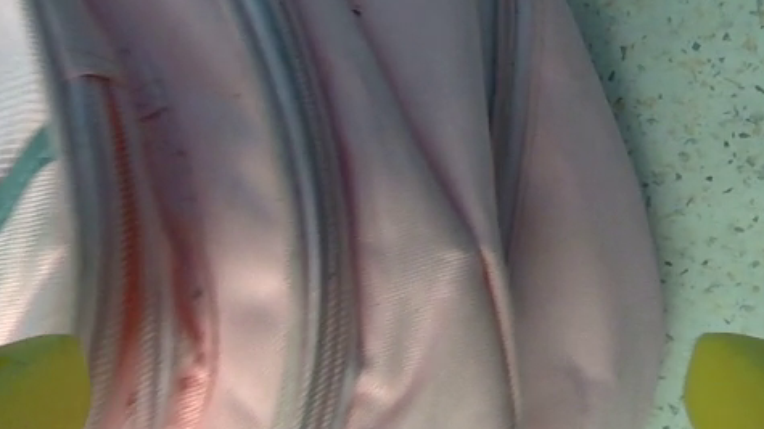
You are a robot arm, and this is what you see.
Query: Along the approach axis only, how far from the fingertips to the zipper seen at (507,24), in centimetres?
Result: 9.7
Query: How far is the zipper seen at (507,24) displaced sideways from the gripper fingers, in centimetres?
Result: right by 3.4
